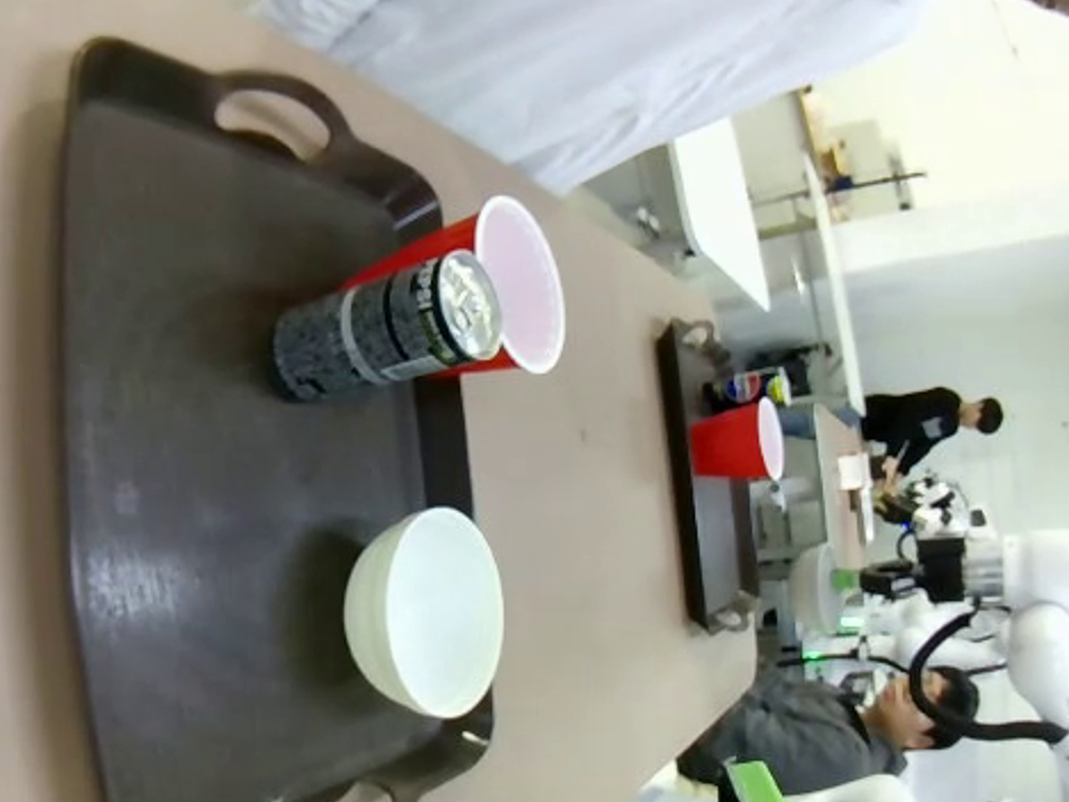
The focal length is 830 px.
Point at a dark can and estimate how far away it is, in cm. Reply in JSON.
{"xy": [429, 317], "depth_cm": 35.3}
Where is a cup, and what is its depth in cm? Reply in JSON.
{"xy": [737, 443], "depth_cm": 99.5}
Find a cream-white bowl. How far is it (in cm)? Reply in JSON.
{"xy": [422, 595], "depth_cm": 42.0}
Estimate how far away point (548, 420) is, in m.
0.694
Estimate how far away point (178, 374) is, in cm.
36.6
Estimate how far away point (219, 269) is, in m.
0.395
